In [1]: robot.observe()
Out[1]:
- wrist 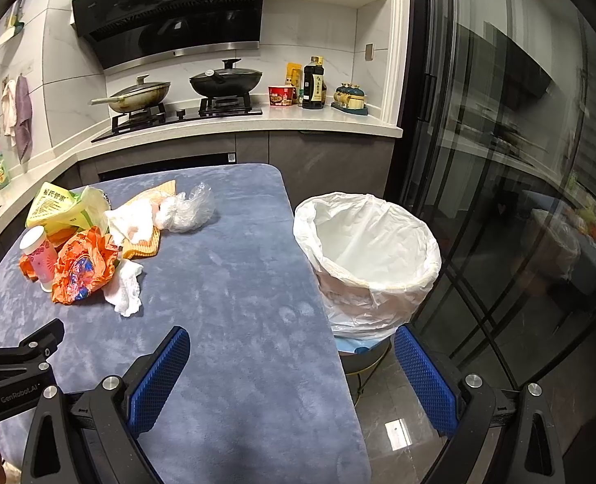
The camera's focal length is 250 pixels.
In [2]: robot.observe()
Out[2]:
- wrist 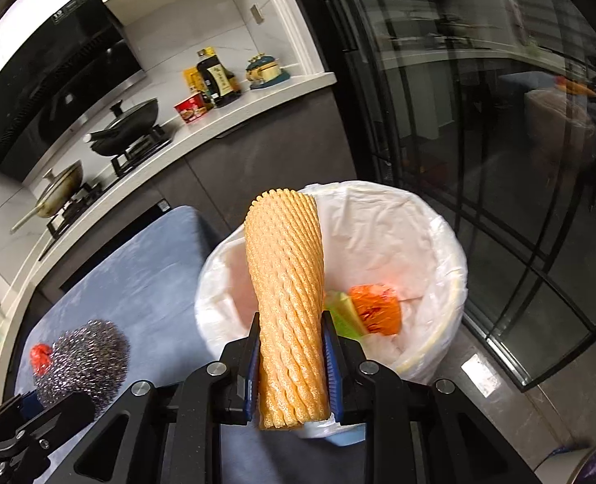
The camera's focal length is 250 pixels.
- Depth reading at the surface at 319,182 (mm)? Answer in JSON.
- {"value_mm": 886}
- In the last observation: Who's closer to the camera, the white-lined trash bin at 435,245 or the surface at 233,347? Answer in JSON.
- {"value": "surface at 233,347"}
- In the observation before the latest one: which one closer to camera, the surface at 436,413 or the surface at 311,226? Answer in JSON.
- {"value": "surface at 436,413"}
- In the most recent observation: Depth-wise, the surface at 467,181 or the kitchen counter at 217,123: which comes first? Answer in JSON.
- {"value": "surface at 467,181"}
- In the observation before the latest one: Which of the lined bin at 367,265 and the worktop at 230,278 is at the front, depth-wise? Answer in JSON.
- {"value": "worktop"}
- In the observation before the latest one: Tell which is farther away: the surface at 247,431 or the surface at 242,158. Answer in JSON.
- {"value": "surface at 242,158"}
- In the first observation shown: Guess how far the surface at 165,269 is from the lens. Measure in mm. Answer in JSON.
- {"value_mm": 305}
